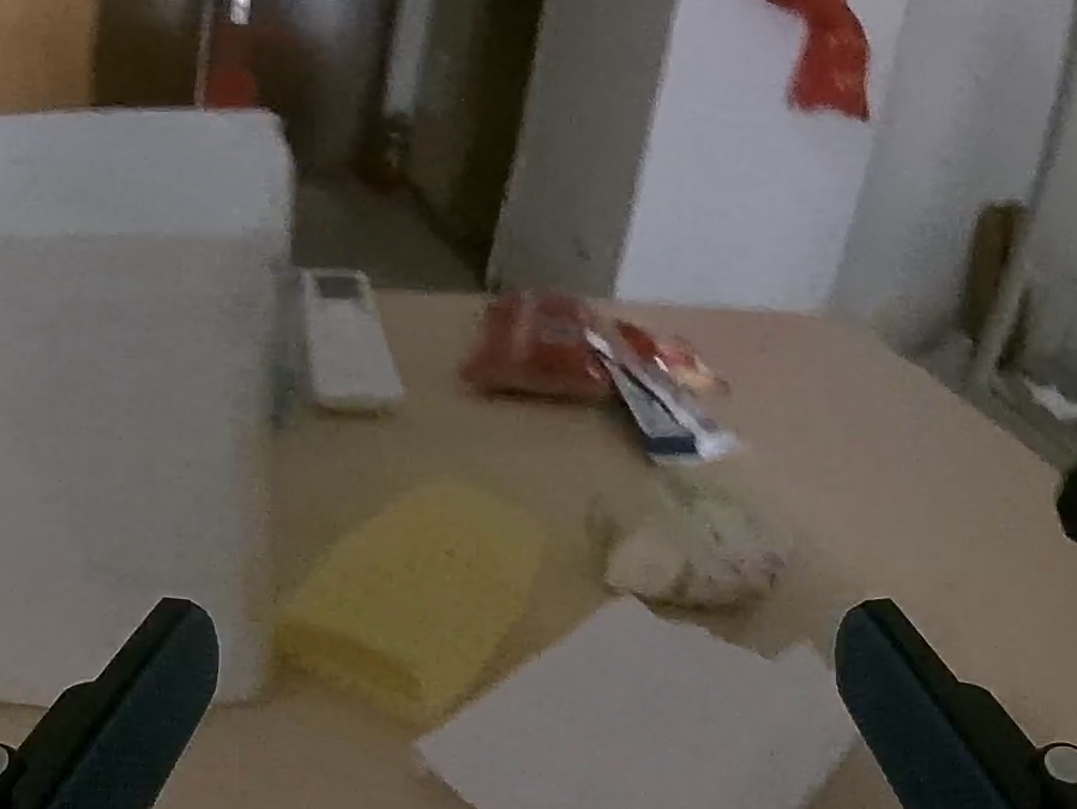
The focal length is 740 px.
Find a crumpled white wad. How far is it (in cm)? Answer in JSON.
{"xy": [695, 551], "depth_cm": 29.2}
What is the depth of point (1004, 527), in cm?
40.1
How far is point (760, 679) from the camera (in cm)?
24.6
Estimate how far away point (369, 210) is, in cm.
350.2
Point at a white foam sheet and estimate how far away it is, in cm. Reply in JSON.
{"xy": [635, 761], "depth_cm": 21.2}
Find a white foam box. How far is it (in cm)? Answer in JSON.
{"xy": [5, 395], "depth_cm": 14.2}
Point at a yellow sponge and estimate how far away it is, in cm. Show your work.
Location: (419, 593)
Opposite edges: (339, 540), (497, 647)
Span in pixels = sqrt((497 - 339)**2 + (647 - 540)**2) = 191 px
Actual span ~ 6.7 cm
Distance = focal length * actual span / span in pixels = 740 * 6.7 / 191 = 26.0 cm
